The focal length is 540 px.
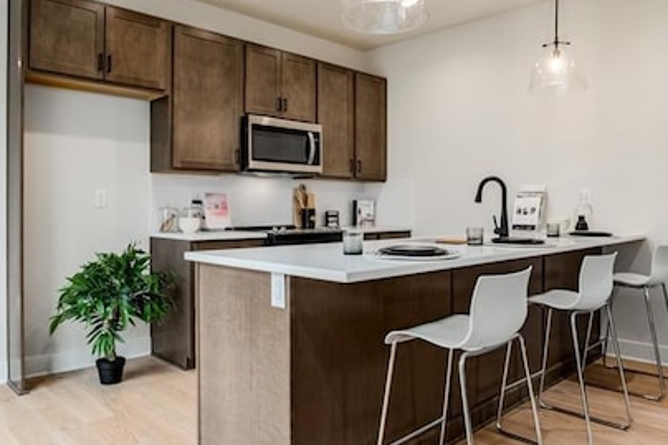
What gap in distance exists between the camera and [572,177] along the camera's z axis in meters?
3.98

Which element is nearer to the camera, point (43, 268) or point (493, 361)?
point (493, 361)

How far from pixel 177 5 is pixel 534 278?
3165 millimetres

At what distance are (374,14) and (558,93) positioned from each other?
7.16ft

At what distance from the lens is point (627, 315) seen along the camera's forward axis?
3.80 m

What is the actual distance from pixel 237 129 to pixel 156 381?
186 centimetres

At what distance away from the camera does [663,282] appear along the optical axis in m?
3.38

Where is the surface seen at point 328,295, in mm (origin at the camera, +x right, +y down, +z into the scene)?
(-21, 256, 1901)

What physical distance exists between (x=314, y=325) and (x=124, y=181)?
2463 millimetres

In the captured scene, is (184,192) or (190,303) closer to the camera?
(190,303)

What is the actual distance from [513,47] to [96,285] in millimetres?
3522

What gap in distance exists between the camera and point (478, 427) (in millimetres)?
2606

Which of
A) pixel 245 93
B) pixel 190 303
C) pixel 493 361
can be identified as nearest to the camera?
pixel 493 361

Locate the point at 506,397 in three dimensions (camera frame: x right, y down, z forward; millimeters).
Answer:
(919, 931, 2864)

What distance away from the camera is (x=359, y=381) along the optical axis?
2039 millimetres

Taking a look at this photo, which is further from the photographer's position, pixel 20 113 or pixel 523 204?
pixel 523 204

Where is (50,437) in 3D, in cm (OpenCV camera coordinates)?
(-131, 99, 251)

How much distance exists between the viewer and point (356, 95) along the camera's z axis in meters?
4.94

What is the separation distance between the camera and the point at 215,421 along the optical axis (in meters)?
2.11

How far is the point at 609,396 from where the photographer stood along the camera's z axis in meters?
3.07

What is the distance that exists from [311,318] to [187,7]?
3.15m

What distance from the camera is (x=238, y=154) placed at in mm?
4072

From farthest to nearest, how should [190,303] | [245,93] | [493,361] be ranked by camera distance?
[245,93]
[190,303]
[493,361]
